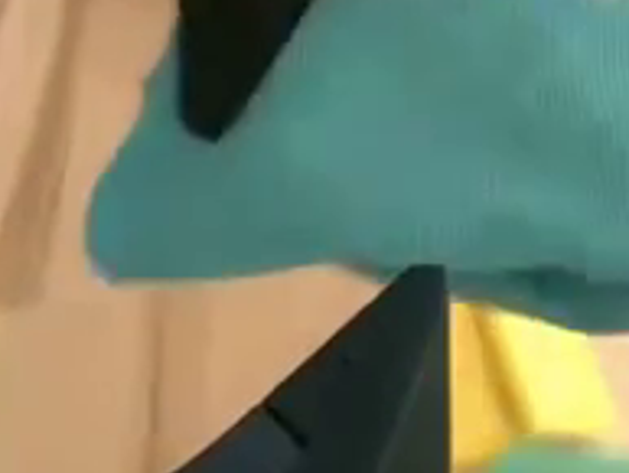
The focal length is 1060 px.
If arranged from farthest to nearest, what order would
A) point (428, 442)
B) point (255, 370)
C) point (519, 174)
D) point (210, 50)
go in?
point (255, 370) > point (210, 50) > point (519, 174) > point (428, 442)

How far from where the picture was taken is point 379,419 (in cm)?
7.2

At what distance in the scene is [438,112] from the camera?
0.712 feet

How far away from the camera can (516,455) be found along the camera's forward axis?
1.992 feet

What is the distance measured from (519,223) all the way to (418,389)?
131 mm

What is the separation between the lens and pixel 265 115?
236mm

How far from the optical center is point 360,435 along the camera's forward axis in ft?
0.230

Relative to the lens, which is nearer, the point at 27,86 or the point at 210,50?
the point at 210,50

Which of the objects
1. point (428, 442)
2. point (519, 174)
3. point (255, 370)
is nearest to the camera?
point (428, 442)

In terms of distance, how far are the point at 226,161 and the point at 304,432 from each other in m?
0.171

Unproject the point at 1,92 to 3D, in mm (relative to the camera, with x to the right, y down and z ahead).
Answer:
(-163, -77, 587)

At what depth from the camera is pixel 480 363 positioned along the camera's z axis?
62.1cm

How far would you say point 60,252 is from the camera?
558 millimetres

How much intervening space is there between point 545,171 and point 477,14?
3.9 centimetres

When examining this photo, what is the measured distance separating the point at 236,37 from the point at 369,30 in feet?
0.107

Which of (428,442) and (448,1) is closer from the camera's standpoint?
(428,442)

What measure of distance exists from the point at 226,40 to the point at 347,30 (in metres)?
0.029

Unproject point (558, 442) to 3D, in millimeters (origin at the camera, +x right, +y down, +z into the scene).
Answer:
(143, 118, 614)

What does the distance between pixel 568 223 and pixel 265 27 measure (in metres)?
0.086

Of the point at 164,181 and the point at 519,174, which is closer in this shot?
the point at 519,174

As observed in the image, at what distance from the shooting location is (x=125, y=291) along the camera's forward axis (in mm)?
562

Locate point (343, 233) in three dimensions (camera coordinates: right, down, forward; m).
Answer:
(0.007, -0.001, 0.221)

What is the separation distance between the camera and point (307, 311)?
60.5 centimetres
